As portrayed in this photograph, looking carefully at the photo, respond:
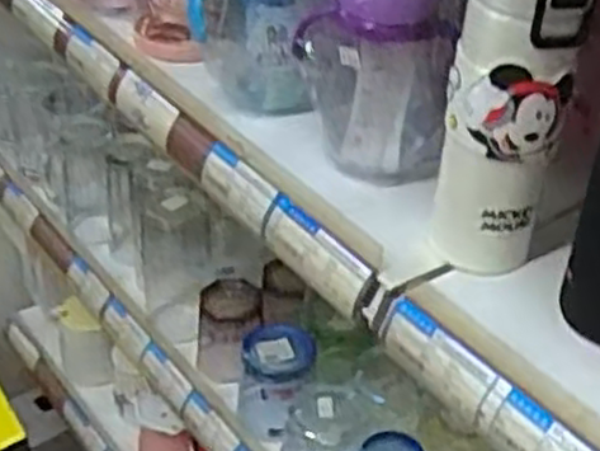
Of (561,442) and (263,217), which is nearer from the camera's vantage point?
(561,442)

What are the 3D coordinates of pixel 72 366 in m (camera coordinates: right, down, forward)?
(-0.309, 0.194, 1.328)

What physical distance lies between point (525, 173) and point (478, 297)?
0.280ft

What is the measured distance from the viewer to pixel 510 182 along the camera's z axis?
55.4 cm

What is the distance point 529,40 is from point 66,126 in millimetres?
666

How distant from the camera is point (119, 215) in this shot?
1098 millimetres

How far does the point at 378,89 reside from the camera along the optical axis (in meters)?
0.662

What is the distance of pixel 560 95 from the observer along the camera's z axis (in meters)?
0.515

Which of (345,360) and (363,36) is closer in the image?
(363,36)

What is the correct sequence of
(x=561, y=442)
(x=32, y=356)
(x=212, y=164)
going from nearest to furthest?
1. (x=561, y=442)
2. (x=212, y=164)
3. (x=32, y=356)

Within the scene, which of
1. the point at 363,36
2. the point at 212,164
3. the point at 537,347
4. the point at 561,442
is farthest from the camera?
the point at 212,164

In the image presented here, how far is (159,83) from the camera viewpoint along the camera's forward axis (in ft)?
2.460

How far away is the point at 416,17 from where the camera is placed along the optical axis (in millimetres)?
607

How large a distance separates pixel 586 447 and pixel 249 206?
29.1cm

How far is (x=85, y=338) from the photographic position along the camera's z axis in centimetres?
131.3

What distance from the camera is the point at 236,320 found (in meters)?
0.893

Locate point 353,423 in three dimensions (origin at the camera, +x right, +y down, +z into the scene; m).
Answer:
(0.047, 0.172, 0.813)

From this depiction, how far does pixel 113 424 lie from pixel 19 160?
378 mm

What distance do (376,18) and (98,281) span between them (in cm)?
53.8

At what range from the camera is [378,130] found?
2.169ft

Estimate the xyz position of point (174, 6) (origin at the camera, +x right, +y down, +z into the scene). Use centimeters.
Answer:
(-9.9, -17.4, 76.6)

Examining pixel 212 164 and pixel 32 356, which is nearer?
pixel 212 164

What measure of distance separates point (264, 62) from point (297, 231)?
0.160 metres
